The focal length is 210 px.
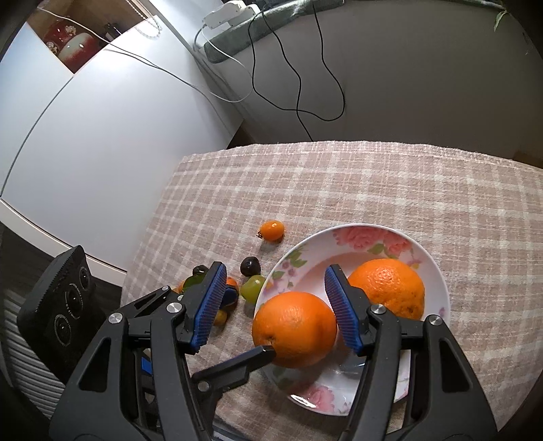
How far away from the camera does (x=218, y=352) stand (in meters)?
0.216

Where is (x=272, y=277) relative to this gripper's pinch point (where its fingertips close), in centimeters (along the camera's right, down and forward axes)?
(-0.1, 2.7, 7.3)

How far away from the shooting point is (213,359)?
0.213m

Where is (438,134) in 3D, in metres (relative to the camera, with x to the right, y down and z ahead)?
(0.468, -0.226, 0.422)

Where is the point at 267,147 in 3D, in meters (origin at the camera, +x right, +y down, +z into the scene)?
(-0.009, -0.118, 0.358)

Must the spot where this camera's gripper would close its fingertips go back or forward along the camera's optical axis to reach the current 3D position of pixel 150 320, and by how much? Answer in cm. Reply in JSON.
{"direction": "back", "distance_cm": 6.0}

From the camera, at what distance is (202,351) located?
0.225m

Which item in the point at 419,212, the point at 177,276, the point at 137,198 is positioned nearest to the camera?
the point at 419,212

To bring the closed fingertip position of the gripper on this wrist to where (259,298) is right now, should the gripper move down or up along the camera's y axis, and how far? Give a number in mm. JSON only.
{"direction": "down", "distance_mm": 47}

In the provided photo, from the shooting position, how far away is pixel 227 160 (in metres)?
0.393

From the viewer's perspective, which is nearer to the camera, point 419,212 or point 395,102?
point 419,212

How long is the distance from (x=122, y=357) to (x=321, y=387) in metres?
0.168

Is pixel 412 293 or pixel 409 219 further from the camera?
pixel 409 219

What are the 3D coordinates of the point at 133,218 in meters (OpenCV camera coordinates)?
(-0.346, 0.010, 0.436)

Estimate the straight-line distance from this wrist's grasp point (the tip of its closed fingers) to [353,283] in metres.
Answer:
0.063

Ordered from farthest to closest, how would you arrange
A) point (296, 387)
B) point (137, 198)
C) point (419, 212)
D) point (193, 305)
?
point (137, 198), point (419, 212), point (296, 387), point (193, 305)

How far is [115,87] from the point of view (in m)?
0.326

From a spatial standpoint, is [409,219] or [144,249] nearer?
[409,219]

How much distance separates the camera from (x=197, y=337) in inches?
2.54

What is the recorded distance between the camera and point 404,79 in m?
0.346

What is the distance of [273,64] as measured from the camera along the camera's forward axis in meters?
0.441

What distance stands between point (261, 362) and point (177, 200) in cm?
39.2

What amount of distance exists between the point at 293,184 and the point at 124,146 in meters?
0.417

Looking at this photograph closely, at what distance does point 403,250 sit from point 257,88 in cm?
57.8

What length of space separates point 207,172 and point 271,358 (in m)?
0.375

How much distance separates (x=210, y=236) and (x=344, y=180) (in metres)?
0.216

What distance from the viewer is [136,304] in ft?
0.502
